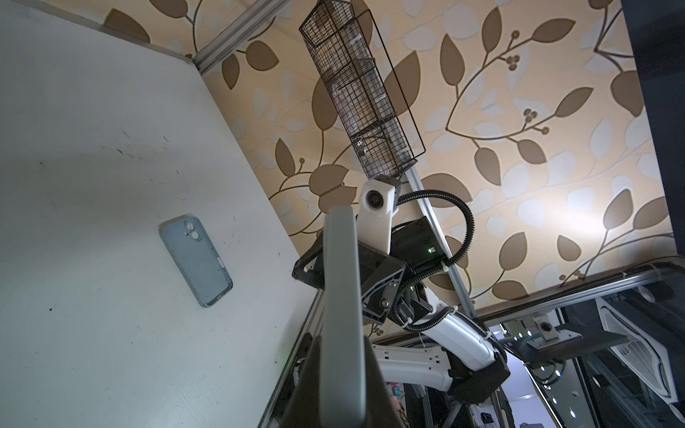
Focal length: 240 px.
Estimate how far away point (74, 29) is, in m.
0.396
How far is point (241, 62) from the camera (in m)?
0.692
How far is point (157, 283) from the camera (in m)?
0.361
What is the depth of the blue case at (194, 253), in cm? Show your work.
Physical size ≈ 15.6 cm
Endpoints: (174, 218), (220, 298)
Size in pixels = √((220 − 174)² + (298 − 218)²) = 92 px
Depth = focal length × physical size ÷ size in pixels = 240 × 15.6 ÷ 92 = 40.7 cm
